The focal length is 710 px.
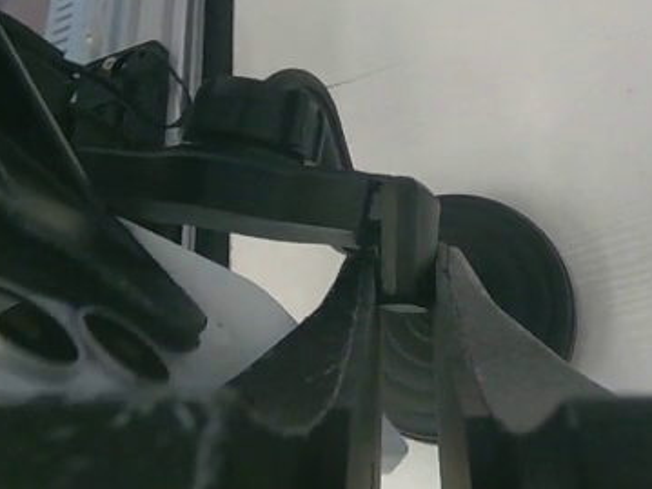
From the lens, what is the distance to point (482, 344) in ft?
0.304

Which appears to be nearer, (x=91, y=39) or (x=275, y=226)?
(x=275, y=226)

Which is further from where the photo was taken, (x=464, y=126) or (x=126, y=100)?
(x=126, y=100)

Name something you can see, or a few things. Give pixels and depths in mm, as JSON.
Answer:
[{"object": "stand", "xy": [251, 199], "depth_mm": 133}]

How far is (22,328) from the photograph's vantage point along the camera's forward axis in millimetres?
101

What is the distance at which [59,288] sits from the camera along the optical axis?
10.5cm

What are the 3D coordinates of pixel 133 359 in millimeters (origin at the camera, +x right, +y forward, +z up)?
(-29, 114, -17)

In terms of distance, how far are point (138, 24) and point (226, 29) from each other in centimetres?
7.1

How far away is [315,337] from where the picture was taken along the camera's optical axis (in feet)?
0.324

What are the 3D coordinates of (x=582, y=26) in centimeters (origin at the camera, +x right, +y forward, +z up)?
(13.5, 35.2, 11.5)

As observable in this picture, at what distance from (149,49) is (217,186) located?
37.3 centimetres

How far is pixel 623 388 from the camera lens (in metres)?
0.292

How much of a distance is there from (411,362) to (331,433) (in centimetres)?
26.0

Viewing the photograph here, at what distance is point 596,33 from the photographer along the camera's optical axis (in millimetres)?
347

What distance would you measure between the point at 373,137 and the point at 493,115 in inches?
2.71

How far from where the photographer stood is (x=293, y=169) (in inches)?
5.31

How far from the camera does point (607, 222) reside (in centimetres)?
31.6

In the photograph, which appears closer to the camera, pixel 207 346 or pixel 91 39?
pixel 207 346
